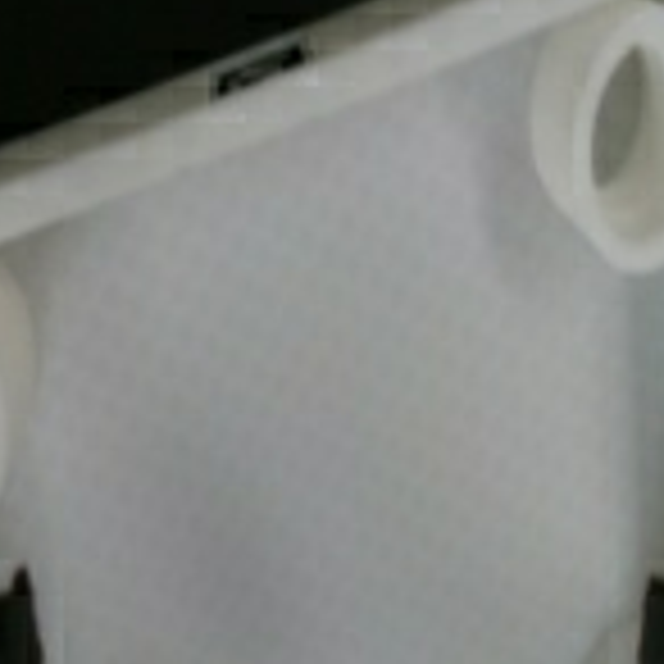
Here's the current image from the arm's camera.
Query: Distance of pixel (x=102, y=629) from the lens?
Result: 0.199 m
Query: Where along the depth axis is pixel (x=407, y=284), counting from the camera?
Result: 0.191 m
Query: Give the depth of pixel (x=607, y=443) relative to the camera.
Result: 0.207 m
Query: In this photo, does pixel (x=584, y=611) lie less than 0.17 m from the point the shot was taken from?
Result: nope
